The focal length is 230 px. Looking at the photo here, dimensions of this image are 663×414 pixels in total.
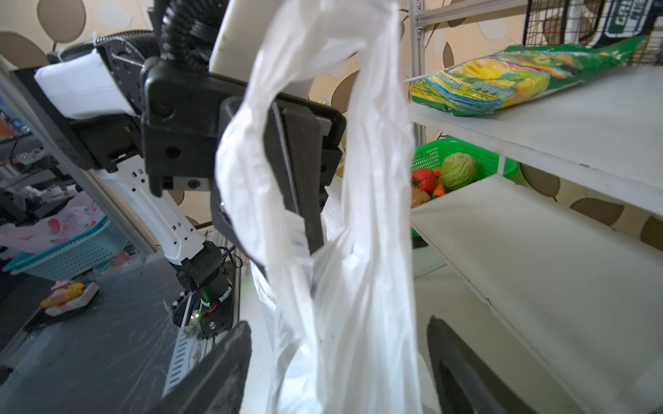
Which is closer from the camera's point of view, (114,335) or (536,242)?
(536,242)

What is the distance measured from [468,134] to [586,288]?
0.206 m

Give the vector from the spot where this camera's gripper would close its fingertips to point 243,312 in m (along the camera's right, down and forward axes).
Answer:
(-0.212, 0.181, 0.417)

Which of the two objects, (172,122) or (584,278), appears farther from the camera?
(584,278)

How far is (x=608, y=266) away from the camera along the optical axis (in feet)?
0.837

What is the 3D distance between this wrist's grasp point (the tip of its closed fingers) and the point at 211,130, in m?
0.101

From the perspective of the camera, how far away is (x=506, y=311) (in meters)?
0.244

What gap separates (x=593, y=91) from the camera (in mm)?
203

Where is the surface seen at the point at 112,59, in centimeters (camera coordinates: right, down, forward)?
(-18.6, -10.9, 18.9)

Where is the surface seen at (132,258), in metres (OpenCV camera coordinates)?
(-0.687, 0.178, 0.766)

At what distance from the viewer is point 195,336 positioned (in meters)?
0.482

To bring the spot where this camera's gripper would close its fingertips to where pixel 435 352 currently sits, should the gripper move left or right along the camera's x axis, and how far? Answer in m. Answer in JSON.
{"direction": "right", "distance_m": 0.038}

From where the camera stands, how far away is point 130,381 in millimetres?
440

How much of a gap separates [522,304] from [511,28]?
0.542 m

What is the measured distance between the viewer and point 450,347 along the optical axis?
7.8 centimetres

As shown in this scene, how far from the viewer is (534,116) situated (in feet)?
0.625

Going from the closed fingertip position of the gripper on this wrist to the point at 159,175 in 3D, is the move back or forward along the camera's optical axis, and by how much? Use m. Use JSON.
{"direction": "forward", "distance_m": 0.021}

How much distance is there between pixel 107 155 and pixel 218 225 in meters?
0.351

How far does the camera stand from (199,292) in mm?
500

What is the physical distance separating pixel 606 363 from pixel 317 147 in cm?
29.0

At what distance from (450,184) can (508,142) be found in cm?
49.6

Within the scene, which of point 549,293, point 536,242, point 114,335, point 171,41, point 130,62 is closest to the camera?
point 171,41

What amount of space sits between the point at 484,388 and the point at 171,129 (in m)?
0.143

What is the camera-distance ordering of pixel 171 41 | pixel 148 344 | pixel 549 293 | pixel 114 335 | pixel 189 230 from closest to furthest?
1. pixel 171 41
2. pixel 549 293
3. pixel 189 230
4. pixel 148 344
5. pixel 114 335

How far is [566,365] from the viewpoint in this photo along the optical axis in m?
0.198

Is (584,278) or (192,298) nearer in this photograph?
(584,278)

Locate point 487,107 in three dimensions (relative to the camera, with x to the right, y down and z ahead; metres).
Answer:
(0.124, -0.074, 0.196)
